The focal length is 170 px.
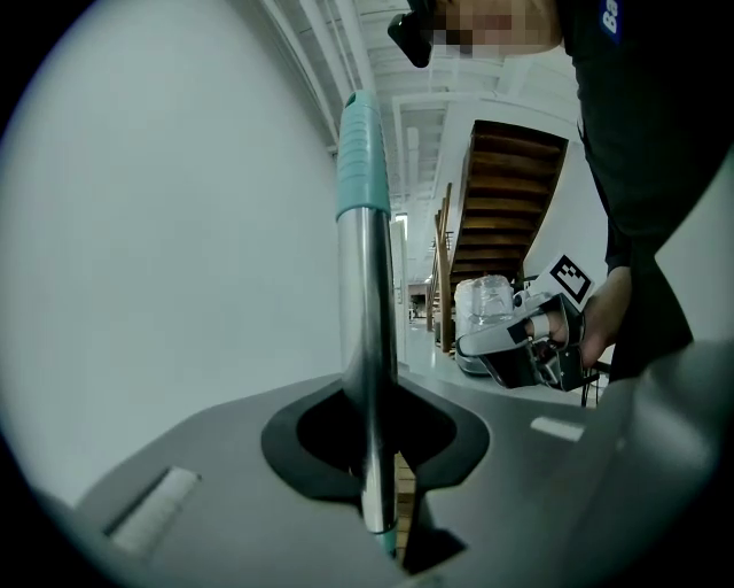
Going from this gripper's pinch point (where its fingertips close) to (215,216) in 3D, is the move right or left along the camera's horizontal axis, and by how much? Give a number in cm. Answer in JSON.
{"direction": "left", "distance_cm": 51.5}

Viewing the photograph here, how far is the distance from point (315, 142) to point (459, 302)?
2130mm

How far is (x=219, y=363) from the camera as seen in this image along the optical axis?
0.435 m

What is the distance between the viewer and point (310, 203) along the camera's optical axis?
1.054m

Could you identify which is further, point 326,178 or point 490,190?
point 490,190

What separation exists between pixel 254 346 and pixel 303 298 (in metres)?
0.424

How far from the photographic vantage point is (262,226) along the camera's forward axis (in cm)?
65.6

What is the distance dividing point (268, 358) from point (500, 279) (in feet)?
6.932

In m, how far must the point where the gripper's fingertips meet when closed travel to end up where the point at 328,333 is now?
1.234

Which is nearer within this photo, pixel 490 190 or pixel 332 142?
pixel 332 142

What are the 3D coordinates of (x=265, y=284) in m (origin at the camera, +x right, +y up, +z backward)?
(-0.445, 0.028, -0.682)

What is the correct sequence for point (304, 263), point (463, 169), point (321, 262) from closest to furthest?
point (304, 263) < point (321, 262) < point (463, 169)

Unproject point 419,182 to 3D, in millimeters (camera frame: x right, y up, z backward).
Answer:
(698, 1502, -2111)

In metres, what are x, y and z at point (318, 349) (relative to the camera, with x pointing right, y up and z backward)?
(-0.337, -0.396, -1.099)

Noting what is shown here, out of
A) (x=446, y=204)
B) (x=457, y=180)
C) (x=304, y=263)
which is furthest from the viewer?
(x=446, y=204)

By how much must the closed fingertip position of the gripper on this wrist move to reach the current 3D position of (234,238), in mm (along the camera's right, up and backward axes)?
(-493, 243, -411)

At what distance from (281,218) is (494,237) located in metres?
2.580

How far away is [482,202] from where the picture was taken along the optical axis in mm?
1689

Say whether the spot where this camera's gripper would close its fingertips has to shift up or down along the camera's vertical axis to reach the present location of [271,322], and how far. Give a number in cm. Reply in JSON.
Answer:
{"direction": "down", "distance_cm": 8.7}

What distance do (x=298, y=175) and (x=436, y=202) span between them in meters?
2.227

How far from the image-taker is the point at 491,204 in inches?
65.69

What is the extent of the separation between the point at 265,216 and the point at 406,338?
6.696ft

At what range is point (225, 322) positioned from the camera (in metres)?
0.478

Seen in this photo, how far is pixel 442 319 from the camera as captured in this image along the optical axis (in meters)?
2.615

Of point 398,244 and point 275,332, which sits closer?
point 275,332

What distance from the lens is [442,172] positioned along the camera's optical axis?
1.751 m

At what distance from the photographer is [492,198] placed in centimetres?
166.8
